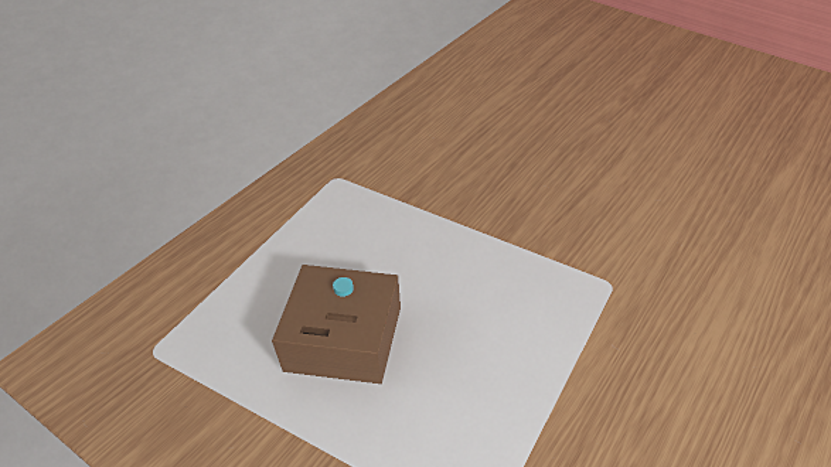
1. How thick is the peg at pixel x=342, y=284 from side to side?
Around 1.9 centimeters
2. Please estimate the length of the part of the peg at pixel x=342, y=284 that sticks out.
Around 0.7 centimeters
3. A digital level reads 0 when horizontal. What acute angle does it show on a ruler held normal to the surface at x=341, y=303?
Around 89°
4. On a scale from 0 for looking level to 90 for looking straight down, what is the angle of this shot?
Around 44°
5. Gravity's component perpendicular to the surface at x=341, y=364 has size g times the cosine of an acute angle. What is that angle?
Around 90°
